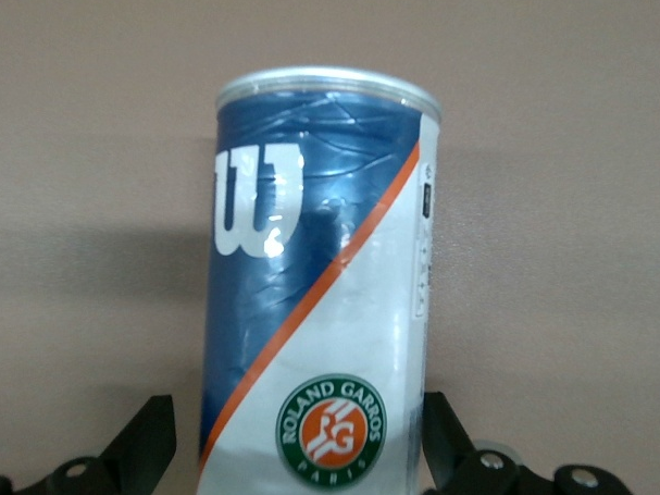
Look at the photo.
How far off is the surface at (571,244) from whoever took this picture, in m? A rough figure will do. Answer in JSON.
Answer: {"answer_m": 0.18}
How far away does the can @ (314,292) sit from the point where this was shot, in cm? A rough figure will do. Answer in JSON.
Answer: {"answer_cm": 11}
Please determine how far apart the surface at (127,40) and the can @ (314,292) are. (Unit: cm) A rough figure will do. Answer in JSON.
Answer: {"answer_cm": 15}
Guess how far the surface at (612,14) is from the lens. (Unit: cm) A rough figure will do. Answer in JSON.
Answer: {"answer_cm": 18}
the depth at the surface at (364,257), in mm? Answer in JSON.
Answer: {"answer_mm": 112}
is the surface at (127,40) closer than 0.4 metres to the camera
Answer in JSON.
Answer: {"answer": true}
